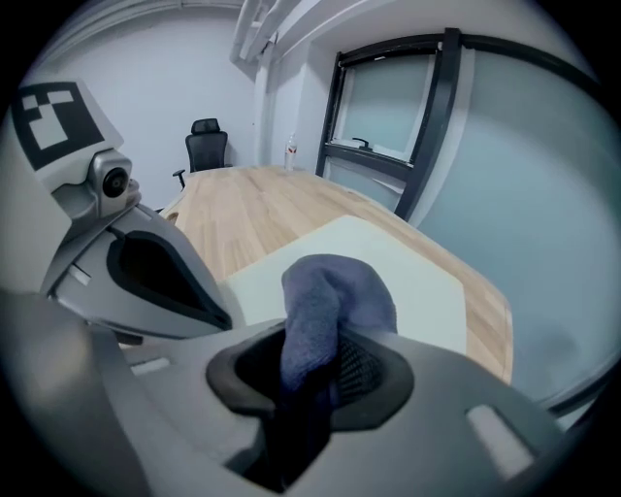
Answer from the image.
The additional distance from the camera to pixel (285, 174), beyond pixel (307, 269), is 65 cm.
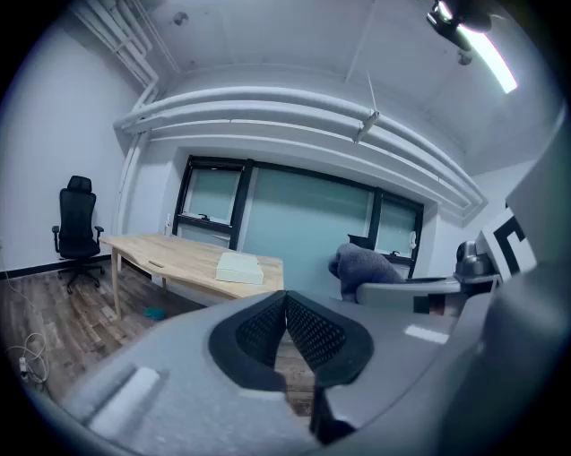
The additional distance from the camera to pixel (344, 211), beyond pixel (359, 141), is 56 cm.
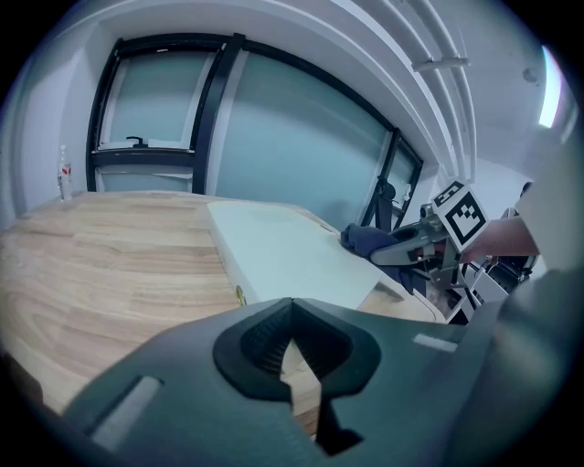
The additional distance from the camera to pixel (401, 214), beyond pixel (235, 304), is 170 cm.
